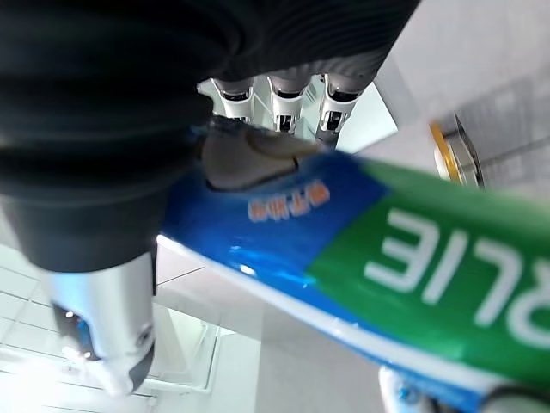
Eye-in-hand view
camera-to-point column 506, row 64 distance:
0.464 m.
sensor-to-point column 401, row 40 distance:
0.470 m.
sensor-to-point column 393, row 107 distance:
0.568 m.
point column 493, row 310 z-depth:
0.067 m.
